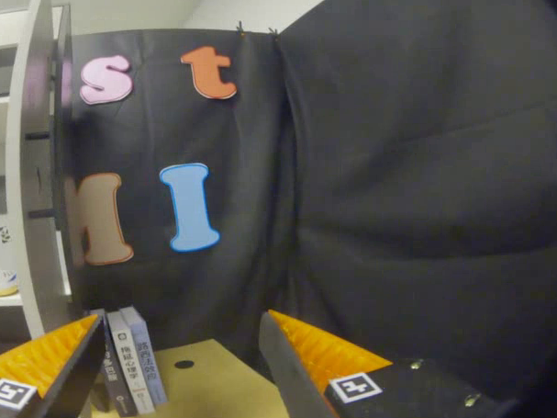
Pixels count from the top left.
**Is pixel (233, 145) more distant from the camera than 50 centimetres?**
yep

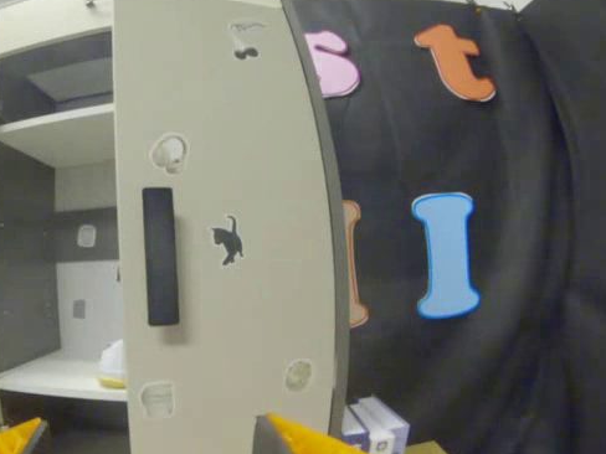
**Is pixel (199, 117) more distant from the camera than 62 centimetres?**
nope

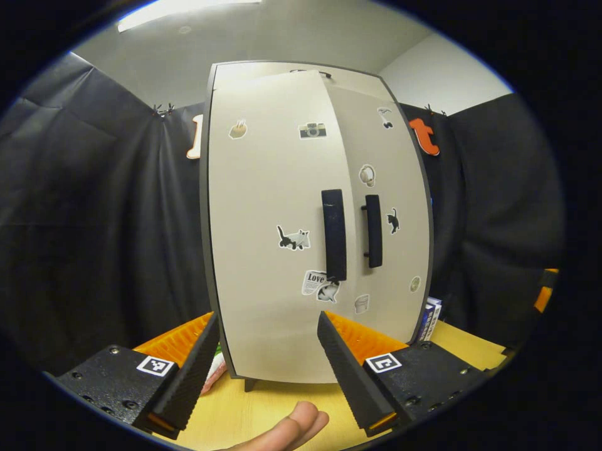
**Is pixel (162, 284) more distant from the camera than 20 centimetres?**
yep

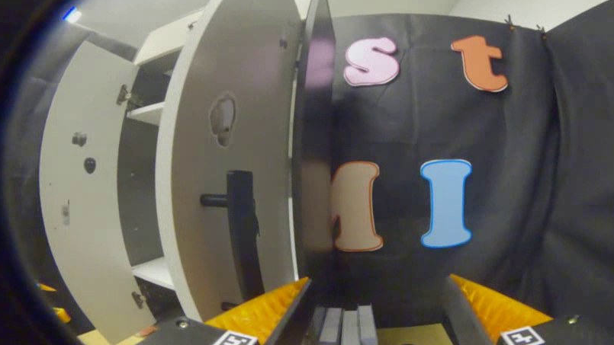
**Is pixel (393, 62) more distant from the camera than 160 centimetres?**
nope

